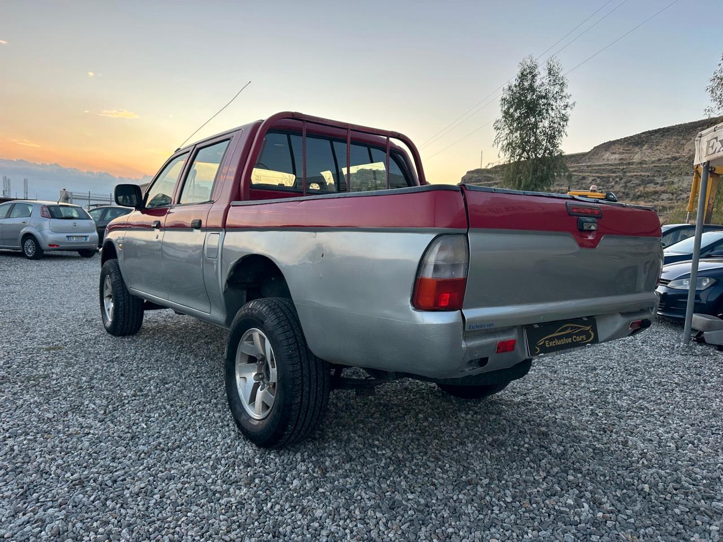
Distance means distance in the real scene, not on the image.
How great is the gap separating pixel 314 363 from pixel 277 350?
8.3 inches

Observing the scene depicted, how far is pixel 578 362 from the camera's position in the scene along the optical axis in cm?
470

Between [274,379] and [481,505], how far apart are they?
4.07 feet

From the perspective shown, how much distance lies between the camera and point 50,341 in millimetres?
4926

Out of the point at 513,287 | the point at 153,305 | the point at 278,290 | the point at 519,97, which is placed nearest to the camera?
the point at 513,287

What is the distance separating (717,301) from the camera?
5.77 m

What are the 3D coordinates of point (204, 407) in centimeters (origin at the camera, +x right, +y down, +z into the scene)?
(-110, 96, 331)

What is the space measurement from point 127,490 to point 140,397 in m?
1.26

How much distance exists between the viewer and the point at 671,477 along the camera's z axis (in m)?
2.57

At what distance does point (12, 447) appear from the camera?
106 inches

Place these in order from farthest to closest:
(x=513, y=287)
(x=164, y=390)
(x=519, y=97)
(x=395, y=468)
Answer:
(x=519, y=97), (x=164, y=390), (x=395, y=468), (x=513, y=287)

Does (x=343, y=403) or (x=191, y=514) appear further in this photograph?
(x=343, y=403)

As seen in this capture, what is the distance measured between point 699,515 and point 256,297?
9.02ft

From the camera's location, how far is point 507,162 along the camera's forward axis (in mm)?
33344

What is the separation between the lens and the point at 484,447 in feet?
9.30

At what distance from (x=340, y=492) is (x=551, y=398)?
2.07 m

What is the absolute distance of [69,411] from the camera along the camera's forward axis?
3188mm

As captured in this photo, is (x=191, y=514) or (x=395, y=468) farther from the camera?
(x=395, y=468)

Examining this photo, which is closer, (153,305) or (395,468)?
(395,468)

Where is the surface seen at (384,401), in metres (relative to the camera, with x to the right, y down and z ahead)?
(0.17, 0.95, 3.47)

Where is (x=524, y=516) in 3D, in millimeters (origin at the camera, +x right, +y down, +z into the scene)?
(752, 1135, 2189)

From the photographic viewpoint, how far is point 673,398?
3.79 metres

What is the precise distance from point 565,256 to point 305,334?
4.38 feet
